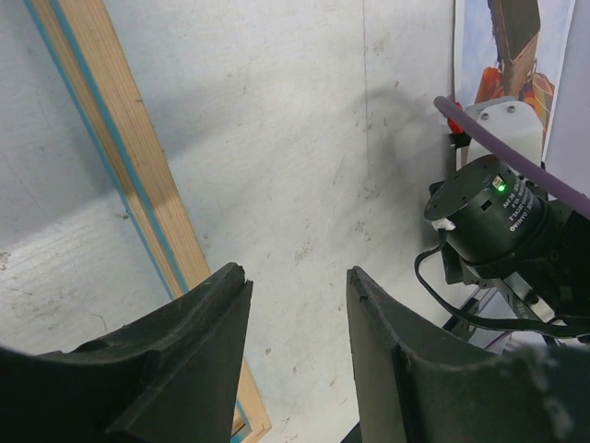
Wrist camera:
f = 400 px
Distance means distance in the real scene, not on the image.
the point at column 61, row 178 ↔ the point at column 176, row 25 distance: 3.3 inches
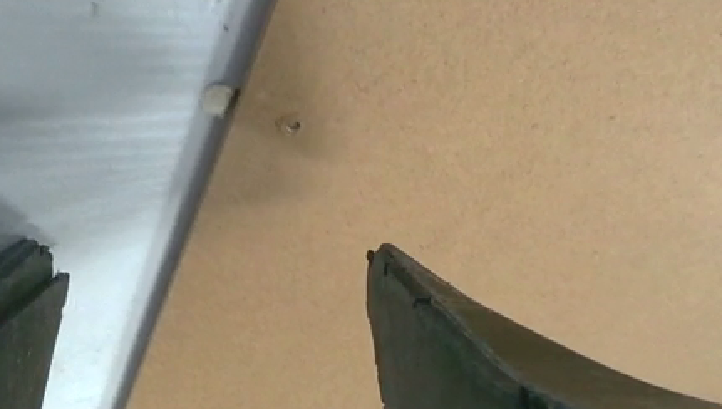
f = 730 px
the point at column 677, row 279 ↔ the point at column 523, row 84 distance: 4.8 inches
